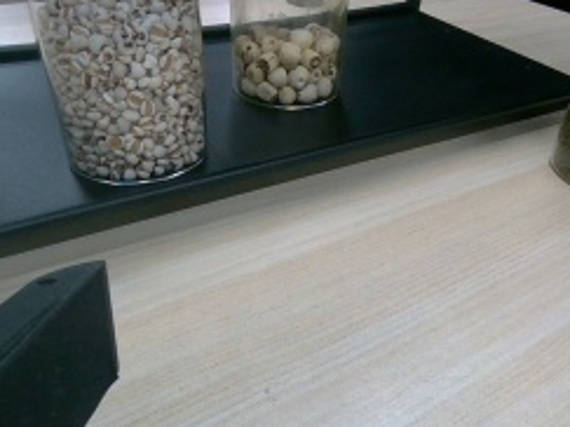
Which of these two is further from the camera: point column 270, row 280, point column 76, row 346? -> point column 270, row 280
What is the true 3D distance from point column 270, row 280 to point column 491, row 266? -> ~9.8 centimeters
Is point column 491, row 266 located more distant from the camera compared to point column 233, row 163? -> no
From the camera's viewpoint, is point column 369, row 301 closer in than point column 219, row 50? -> yes
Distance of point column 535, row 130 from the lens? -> ~34.2 centimeters
